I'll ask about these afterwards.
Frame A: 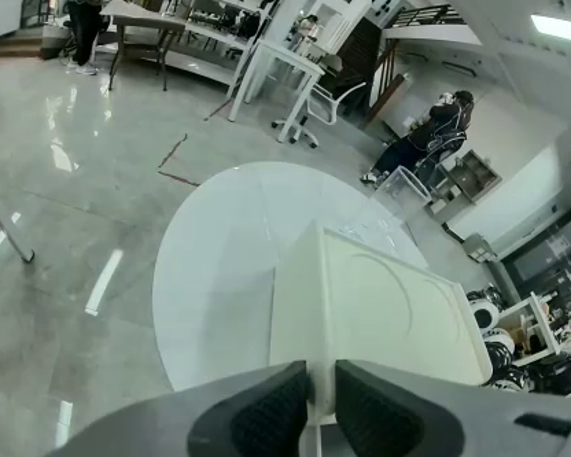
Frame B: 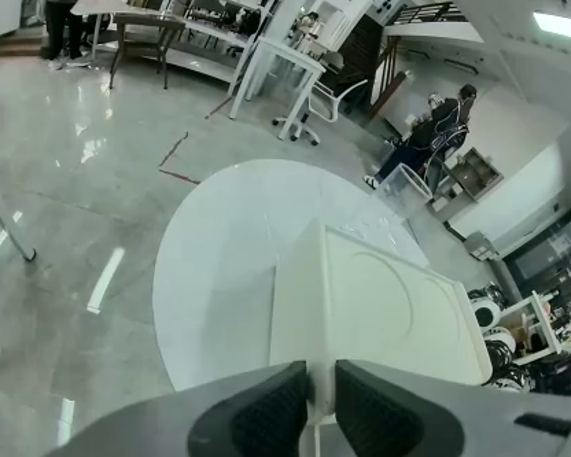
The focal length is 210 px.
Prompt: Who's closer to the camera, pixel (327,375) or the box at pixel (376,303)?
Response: pixel (327,375)

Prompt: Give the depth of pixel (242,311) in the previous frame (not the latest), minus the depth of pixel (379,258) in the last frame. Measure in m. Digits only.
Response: 0.029

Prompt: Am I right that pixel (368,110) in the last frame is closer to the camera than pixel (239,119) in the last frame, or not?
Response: nope

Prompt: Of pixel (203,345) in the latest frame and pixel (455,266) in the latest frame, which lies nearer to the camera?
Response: pixel (203,345) in the latest frame

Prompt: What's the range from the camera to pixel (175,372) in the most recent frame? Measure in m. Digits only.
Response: 0.125

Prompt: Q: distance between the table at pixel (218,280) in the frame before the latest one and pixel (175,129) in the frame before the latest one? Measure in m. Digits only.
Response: 1.658

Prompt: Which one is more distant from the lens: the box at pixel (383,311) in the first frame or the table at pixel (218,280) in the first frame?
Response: table

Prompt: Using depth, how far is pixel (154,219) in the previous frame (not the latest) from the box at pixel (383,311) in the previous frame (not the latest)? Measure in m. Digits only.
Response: 1.076

